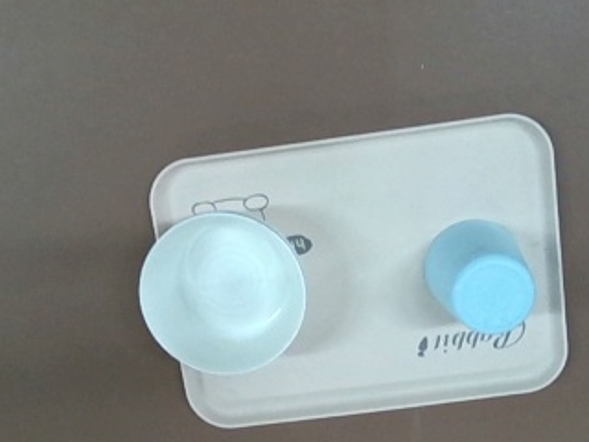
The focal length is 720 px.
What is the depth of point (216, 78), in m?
0.534
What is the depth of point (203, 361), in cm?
52.8
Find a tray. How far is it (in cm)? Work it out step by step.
Pixel: (358, 205)
Opposite edges: (346, 137), (384, 410)
Apparent size = √((384 − 346)² + (410 − 137)²) = 276 px
Real size ≈ 22.3 cm
Depth = focal length × real size ÷ apparent size = 720 × 22.3 ÷ 276 = 58.2 cm
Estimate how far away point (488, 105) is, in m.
0.532
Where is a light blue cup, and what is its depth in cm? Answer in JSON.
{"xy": [477, 269], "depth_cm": 46.4}
